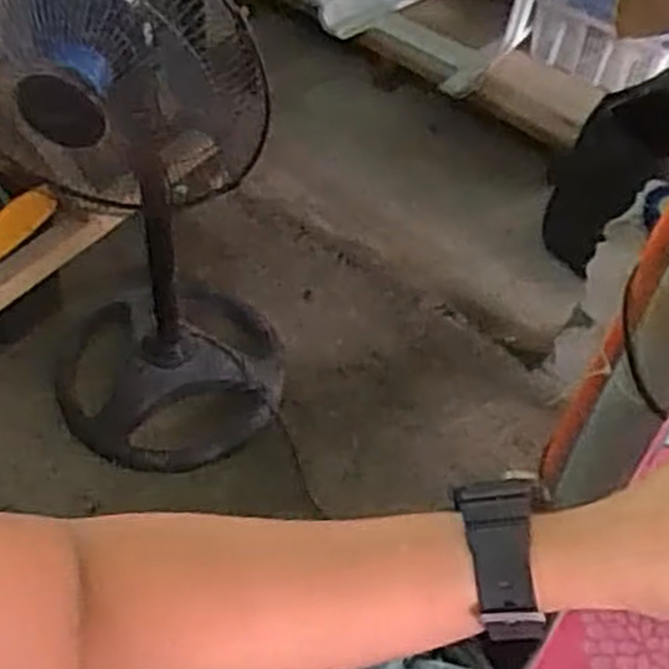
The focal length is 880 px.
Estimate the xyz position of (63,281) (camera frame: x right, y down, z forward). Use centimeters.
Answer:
(-52.3, -10.3, 168.0)

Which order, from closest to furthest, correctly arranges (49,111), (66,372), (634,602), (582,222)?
(634,602) < (49,111) < (66,372) < (582,222)

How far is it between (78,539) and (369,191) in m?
1.625

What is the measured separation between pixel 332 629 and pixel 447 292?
1445 mm

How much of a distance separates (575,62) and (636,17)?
615 mm

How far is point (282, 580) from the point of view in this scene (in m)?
0.361

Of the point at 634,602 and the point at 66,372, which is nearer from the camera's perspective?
the point at 634,602

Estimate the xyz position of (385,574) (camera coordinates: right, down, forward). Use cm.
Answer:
(2.0, 9.6, 35.7)

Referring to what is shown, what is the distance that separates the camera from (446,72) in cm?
202.5

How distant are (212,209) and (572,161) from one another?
2.510ft

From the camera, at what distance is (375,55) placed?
211.8 centimetres

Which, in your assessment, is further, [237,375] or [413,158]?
[413,158]

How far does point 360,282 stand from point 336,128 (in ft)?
1.545

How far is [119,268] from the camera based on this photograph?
170.3 cm

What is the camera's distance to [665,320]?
28.14 inches

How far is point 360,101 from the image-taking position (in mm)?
2060

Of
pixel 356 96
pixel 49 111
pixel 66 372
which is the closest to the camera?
pixel 49 111

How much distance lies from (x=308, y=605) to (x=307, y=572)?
0.013 meters

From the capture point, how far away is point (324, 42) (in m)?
2.148

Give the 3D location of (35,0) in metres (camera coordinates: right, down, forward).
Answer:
(-0.325, -0.363, 0.936)

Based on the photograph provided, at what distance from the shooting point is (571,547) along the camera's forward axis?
0.345m

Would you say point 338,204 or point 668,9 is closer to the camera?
point 668,9

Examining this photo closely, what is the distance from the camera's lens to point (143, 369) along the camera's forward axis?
1.549m
